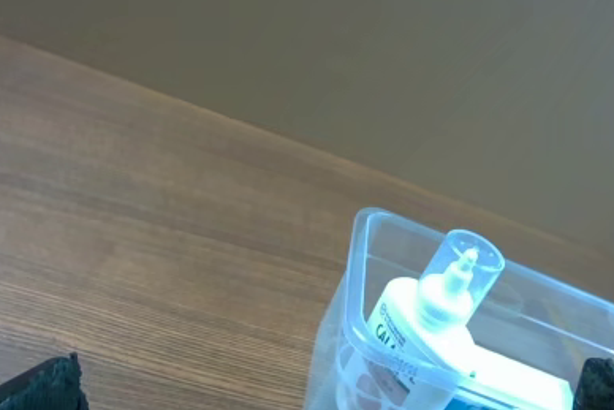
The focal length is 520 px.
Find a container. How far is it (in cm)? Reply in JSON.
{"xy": [543, 325], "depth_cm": 36.4}
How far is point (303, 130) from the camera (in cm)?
61.8
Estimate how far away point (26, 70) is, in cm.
51.1
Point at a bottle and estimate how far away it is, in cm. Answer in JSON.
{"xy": [391, 404], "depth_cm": 23.7}
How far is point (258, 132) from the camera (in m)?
0.601
